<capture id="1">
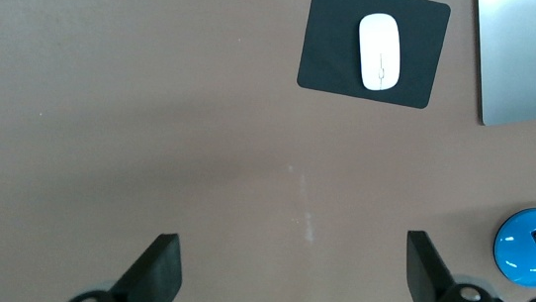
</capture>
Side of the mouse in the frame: right.
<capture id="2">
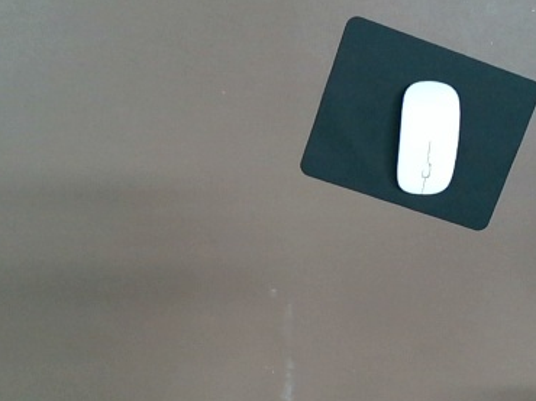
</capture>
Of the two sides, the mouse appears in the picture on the right.
